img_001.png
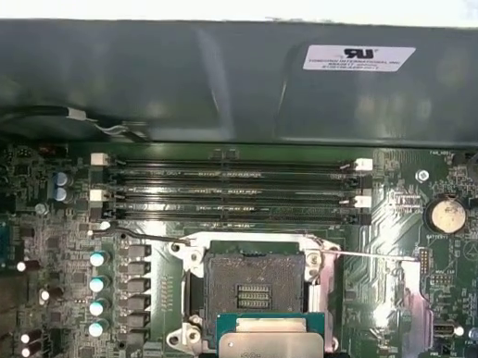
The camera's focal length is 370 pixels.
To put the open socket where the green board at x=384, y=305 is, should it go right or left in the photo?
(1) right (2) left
(1)
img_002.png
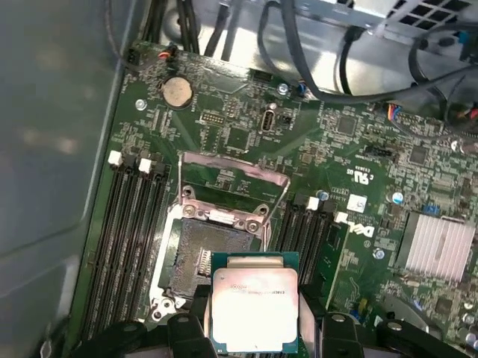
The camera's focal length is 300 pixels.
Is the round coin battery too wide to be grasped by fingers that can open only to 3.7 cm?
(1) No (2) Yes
(1)
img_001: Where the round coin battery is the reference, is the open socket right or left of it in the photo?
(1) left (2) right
(1)
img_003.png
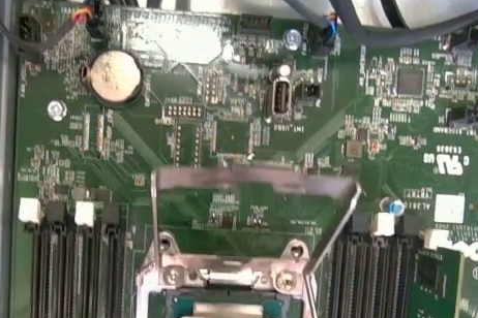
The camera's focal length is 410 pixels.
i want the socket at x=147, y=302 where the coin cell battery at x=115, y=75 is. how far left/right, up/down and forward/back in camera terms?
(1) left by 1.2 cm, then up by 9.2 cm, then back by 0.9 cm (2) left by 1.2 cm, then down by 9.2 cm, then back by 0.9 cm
(1)
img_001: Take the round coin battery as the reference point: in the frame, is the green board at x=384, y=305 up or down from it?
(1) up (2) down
(2)
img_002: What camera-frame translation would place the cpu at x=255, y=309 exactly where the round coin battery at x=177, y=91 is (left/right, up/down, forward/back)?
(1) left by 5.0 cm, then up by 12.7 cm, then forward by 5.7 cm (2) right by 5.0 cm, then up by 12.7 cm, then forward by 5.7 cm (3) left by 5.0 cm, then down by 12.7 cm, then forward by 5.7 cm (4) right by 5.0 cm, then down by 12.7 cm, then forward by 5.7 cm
(1)
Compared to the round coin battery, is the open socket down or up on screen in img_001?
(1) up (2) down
(2)
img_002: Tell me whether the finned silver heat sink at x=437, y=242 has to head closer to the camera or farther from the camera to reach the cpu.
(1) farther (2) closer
(2)
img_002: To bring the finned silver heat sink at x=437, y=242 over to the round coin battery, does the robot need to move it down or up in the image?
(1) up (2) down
(1)
